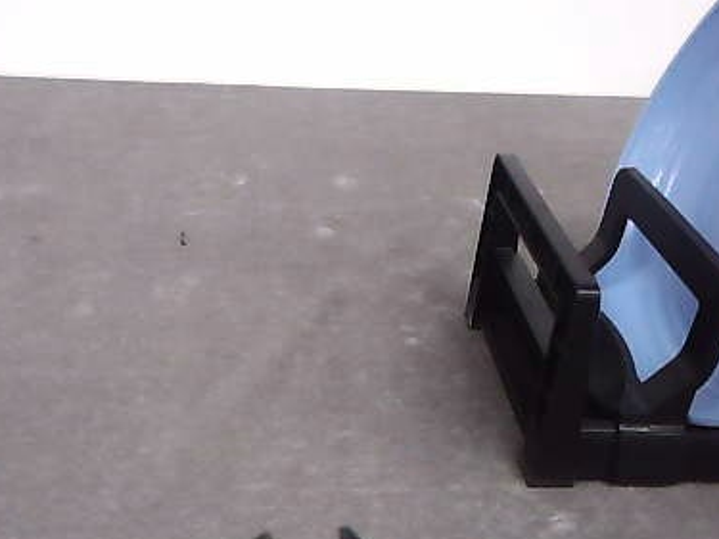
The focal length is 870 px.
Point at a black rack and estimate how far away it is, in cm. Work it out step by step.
Position in the image: (595, 424)
Endpoints: (679, 481), (682, 215)
Apparent span = sqrt((682 - 679)^2 + (481 - 215)^2) = 266 px
Actual span ≈ 9.7 cm
Depth = focal length * actual span / apparent span = 870 * 9.7 / 266 = 31.7 cm
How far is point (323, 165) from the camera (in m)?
0.566
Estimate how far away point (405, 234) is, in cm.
48.4
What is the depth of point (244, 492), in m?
0.302
